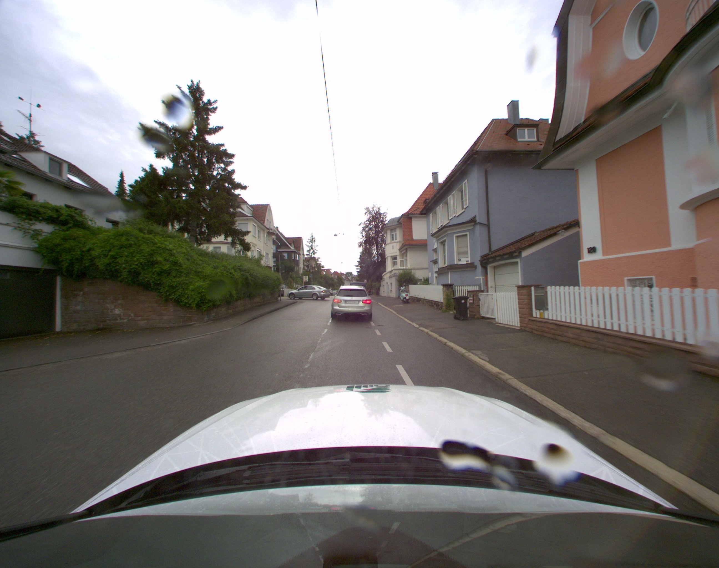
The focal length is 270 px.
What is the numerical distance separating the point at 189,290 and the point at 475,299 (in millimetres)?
11118

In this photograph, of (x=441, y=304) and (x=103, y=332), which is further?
(x=441, y=304)

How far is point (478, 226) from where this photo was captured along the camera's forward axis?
46.0 feet

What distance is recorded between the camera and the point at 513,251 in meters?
10.9

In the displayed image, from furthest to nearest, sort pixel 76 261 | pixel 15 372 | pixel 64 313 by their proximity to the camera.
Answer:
1. pixel 64 313
2. pixel 76 261
3. pixel 15 372

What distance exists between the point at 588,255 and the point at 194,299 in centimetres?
1329

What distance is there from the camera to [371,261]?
42.8m

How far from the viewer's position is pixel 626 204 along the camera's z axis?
6.63 m

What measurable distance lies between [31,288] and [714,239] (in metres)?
18.3

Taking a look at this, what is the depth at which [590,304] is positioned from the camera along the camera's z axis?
553 cm

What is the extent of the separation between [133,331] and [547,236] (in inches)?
626

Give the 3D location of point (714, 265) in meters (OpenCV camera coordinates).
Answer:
(5.78, -0.27, 4.45)

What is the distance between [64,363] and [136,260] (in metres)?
5.61

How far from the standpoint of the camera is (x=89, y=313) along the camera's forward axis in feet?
34.4

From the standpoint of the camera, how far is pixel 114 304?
1052cm

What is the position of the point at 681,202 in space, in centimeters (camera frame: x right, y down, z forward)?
(582, -146, 494)

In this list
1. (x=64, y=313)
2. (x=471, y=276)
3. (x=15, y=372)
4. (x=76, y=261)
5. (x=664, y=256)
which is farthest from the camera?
(x=471, y=276)

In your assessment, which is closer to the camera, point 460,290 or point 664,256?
point 664,256

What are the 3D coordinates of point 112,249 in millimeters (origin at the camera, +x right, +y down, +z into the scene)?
(-9163, -1172, 9777)

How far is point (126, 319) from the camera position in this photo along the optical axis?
10521 millimetres

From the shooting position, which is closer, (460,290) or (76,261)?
(76,261)

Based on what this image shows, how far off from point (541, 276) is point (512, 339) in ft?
19.5

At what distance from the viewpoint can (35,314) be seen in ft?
32.0
